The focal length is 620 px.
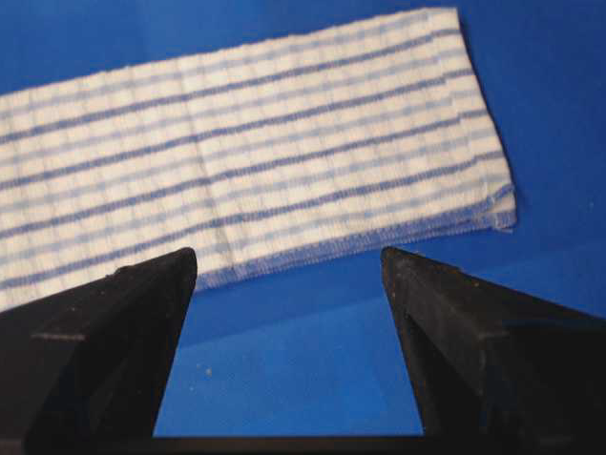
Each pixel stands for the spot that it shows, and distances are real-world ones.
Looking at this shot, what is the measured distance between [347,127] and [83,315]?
0.255 m

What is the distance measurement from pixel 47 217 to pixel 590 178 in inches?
11.06

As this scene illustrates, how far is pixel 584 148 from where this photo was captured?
33.6 cm

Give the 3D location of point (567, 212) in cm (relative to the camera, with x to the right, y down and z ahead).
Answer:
(13.7, -0.8, 32.2)

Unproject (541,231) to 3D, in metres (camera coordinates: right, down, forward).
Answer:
(0.122, 0.002, 0.318)

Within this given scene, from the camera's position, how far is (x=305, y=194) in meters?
0.320

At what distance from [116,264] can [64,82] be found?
10.8cm

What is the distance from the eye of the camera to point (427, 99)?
34.2 centimetres

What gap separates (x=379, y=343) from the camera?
0.298 meters

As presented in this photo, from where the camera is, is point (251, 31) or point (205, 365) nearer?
point (205, 365)

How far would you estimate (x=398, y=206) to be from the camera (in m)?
0.320

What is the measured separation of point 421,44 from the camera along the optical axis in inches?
13.92

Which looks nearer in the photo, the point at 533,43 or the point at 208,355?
the point at 208,355

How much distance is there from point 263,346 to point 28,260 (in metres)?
0.122

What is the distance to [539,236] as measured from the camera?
1.041 feet

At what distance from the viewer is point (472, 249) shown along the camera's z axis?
1.030 feet

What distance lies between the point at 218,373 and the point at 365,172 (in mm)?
126

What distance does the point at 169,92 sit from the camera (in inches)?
13.29

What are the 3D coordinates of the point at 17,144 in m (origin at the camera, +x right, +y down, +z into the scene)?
(-0.148, -0.043, 0.321)

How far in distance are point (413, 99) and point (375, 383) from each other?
0.155m
